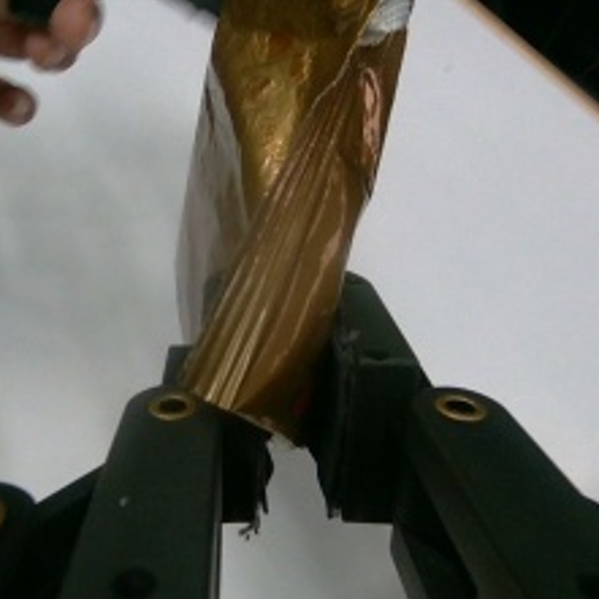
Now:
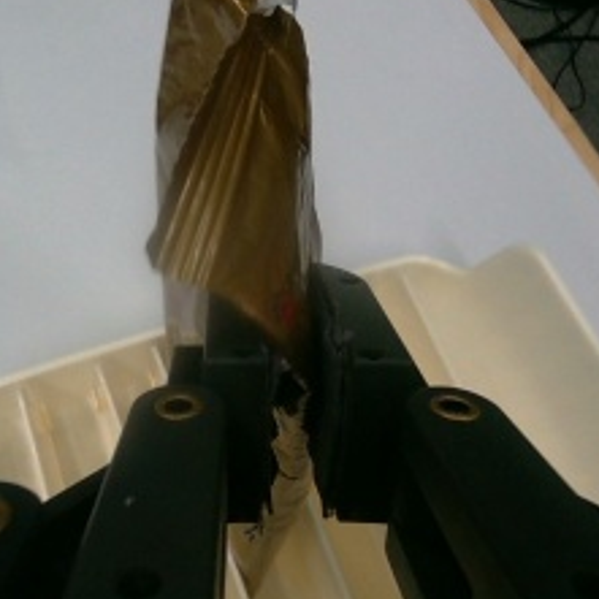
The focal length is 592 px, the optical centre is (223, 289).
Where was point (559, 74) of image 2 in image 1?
out of view
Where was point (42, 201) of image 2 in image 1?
hidden
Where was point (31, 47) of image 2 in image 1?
hidden
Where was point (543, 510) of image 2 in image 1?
on the gripper
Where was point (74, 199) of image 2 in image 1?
hidden
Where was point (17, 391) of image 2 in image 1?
out of view
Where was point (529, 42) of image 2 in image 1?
hidden
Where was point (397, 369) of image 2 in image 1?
on the gripper
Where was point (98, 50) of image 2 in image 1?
[360, 258]
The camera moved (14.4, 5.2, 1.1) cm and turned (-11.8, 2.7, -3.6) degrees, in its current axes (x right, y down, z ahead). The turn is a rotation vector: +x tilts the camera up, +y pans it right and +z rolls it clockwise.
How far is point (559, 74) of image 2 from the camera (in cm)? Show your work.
Same point in image 1: out of view, so can't triangulate
Estimated depth ≈ 135.1 cm
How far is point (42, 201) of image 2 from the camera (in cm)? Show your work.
Same point in image 1: hidden, so can't triangulate
Estimated depth ≈ 30.0 cm
